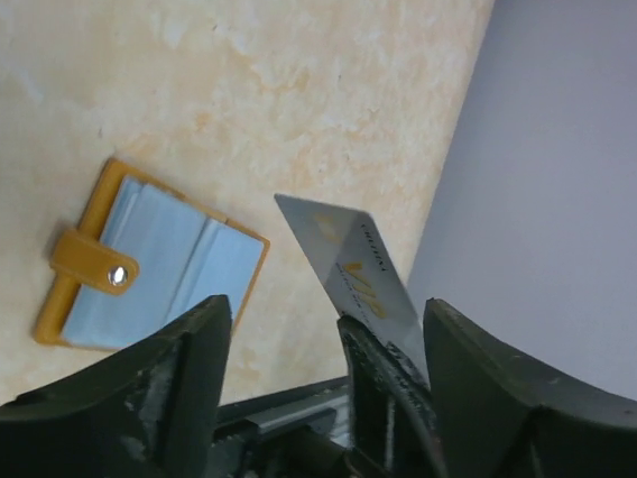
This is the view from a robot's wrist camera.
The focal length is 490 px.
Check whether the distance from the camera to the spot at (460, 175) exceeds 10in. Return JSON. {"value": true}
i need the depth for the spot at (140, 71)
Give it in inches. Roughly is fine. Return JSON. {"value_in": 10}
Who is nearer to the camera, the spot at (334, 412) or the spot at (417, 458)? Return JSON. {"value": "spot at (417, 458)"}
nearer the camera? the spot at (97, 447) or the spot at (116, 267)
Return JSON. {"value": "spot at (97, 447)"}
What's the depth to the spot at (317, 331) (inches)? Roughly is fine. Return JSON. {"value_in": 21}
